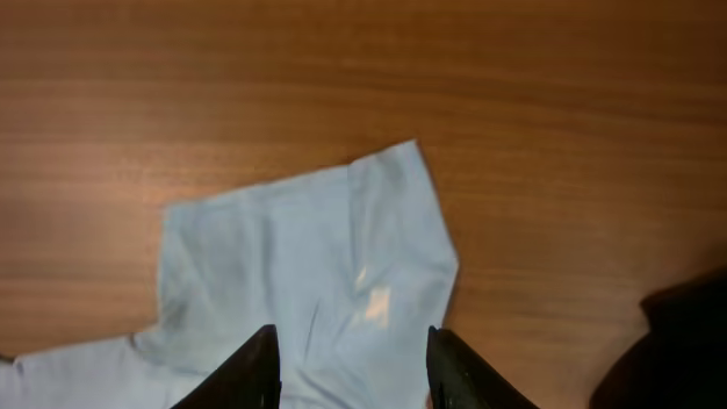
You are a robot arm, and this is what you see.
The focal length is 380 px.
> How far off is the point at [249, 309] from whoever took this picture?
9 inches
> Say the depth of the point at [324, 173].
9 inches
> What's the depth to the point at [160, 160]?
10 inches
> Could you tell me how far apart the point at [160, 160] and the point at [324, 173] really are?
4 inches
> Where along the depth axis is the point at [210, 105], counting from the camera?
10 inches
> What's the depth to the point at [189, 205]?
9 inches
